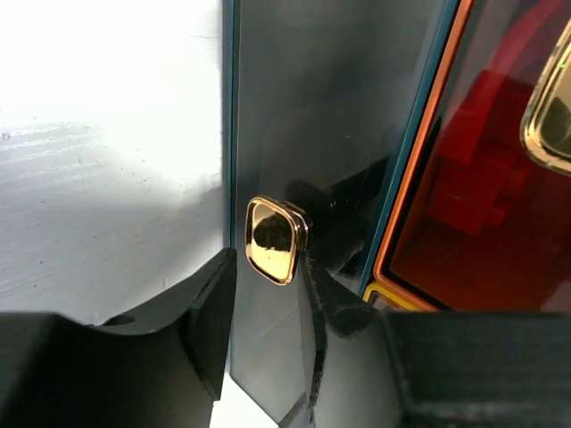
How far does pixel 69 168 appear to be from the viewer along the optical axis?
11.4cm

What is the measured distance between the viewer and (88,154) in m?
0.117

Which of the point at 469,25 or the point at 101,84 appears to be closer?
the point at 469,25

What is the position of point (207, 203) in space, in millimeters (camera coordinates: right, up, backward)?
(-35, 7, -172)

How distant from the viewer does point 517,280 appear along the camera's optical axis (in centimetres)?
10.2

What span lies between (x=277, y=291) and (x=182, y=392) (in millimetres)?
110

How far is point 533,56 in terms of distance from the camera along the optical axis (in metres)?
0.076

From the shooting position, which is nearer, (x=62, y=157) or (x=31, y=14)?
(x=31, y=14)

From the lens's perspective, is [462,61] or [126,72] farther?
[126,72]

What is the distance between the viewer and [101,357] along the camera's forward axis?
39 mm

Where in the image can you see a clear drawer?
(330, 116)

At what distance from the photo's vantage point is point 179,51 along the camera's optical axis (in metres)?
0.125

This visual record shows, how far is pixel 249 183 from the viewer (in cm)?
16.1

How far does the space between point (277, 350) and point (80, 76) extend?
0.165 m

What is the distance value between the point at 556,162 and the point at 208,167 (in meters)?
0.128

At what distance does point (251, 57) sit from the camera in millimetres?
132

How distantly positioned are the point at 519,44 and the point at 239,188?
11.9 cm

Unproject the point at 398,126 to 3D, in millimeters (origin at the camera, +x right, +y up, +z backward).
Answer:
(35, 27, -103)
